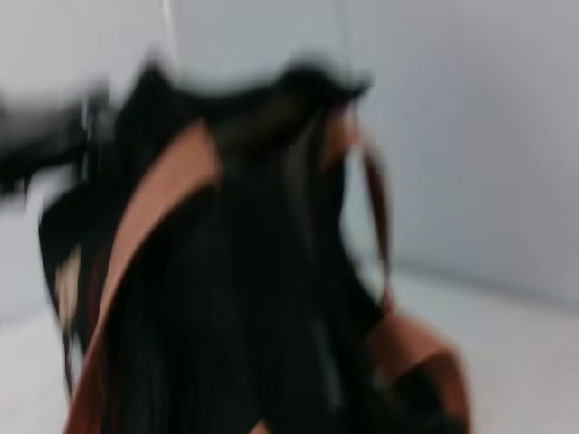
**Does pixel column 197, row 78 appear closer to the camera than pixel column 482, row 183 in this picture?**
No

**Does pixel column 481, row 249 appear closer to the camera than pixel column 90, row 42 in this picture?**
Yes

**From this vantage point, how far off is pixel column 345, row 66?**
68.5 centimeters

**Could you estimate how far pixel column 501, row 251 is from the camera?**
61.6 centimeters

